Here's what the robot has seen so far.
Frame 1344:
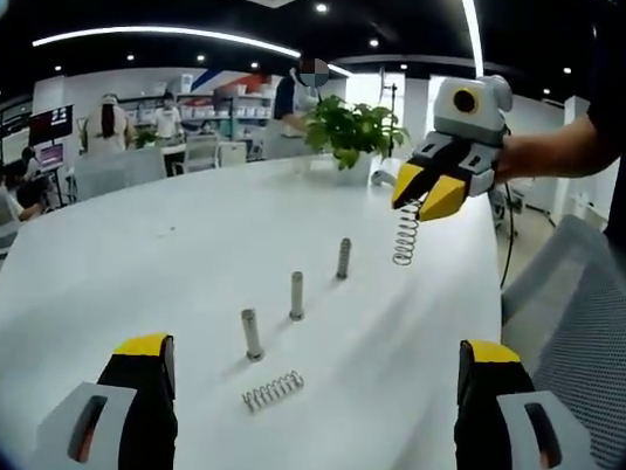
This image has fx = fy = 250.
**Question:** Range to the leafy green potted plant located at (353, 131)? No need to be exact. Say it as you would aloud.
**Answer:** Eighty centimetres

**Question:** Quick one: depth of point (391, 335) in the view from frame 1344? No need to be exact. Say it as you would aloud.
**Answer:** Twenty-four centimetres

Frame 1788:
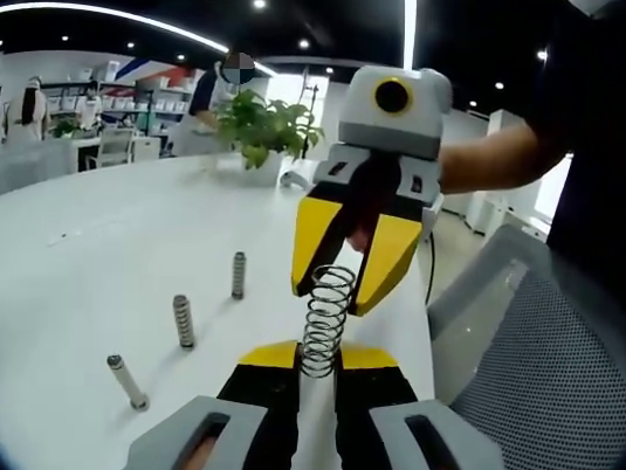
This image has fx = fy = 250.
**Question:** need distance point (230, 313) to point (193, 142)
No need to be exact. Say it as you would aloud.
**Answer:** One hundred thirty-six centimetres

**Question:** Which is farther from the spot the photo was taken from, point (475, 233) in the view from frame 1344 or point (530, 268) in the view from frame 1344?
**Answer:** Point (475, 233) in the view from frame 1344

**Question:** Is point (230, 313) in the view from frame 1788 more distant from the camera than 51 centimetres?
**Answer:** No

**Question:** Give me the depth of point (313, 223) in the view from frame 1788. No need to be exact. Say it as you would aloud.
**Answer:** Ten centimetres

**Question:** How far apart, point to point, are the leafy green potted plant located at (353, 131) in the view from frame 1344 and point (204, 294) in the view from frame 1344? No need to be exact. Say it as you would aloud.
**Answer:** Seventy-three centimetres

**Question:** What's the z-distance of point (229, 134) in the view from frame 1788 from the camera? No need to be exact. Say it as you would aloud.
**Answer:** Seventy-seven centimetres

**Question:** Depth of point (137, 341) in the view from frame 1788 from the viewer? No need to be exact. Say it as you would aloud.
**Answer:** Eighteen centimetres

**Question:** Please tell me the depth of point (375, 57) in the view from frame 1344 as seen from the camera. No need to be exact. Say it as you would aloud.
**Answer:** Four hundred thirteen centimetres

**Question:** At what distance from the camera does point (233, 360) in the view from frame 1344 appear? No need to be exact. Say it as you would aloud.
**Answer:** Twenty-one centimetres

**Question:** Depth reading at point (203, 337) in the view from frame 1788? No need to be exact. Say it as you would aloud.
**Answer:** Twenty-one centimetres

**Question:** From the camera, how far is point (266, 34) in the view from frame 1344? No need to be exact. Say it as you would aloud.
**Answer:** Three hundred thirty-eight centimetres

